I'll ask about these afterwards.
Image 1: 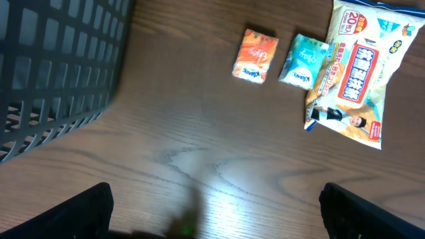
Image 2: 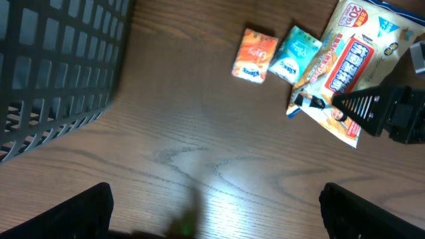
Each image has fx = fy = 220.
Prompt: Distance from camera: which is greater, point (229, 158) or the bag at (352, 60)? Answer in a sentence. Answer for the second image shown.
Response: Point (229, 158) is the farther one.

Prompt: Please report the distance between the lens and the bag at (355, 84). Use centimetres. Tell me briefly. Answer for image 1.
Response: Approximately 32.3 centimeters.

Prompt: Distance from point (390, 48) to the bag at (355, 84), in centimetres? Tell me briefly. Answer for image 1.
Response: Straight line: 7.1 centimeters.

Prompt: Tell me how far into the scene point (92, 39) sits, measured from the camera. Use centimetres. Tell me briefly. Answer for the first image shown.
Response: 24.6 centimeters, roughly.

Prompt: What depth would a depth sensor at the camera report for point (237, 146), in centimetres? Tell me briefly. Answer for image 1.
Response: Estimated at 38.4 centimeters.

